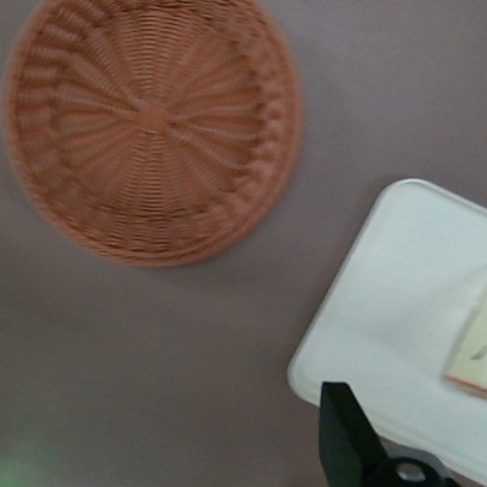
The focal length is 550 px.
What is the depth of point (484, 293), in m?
0.561
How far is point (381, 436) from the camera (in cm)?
60.1
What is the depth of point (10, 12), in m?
0.582
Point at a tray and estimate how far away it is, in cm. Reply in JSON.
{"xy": [415, 273], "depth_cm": 56.7}
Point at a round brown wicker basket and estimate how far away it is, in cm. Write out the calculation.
Location: (153, 94)
Edge pixels: (4, 111), (300, 111)
Apparent size = 300 − 4 = 296 px
True size ≈ 29.1 cm
Depth = focal length × true size ÷ apparent size = 550 × 29.1 ÷ 296 = 54.1 cm
